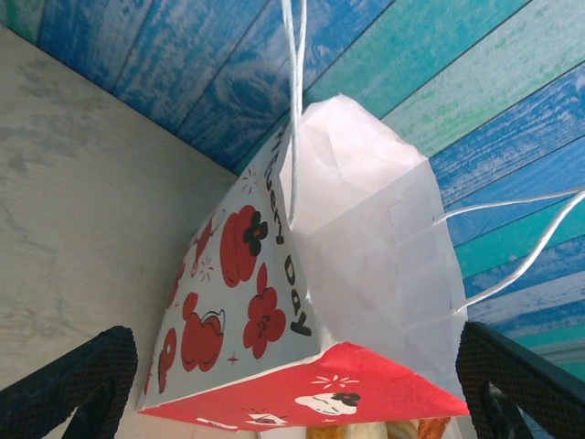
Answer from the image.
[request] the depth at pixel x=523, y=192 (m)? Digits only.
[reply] 0.51
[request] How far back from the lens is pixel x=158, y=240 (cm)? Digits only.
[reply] 41
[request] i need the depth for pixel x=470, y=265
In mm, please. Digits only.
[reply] 652
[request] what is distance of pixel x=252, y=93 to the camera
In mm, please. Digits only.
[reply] 453
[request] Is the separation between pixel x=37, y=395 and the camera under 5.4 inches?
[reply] Yes
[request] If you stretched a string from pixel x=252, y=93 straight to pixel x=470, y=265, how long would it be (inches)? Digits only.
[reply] 19
